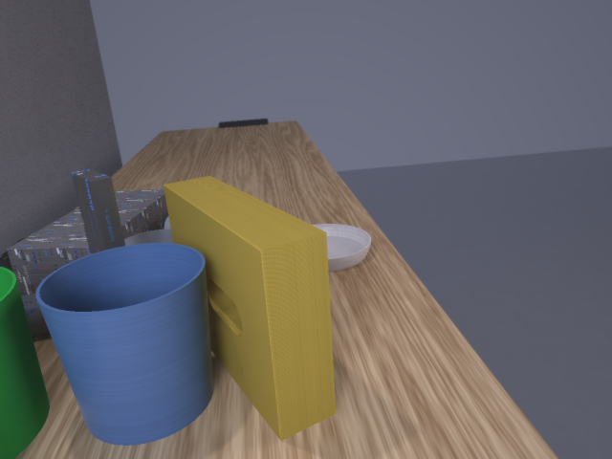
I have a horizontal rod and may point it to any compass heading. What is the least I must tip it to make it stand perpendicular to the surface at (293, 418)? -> 0°
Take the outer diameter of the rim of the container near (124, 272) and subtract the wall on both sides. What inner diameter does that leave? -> 4.4 inches
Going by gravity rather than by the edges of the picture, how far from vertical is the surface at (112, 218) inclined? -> 0°
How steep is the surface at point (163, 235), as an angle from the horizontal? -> 90°
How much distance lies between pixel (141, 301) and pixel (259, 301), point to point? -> 6.2 inches
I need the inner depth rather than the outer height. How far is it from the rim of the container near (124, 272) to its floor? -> 4.3 inches
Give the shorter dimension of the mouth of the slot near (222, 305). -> 1.2 inches
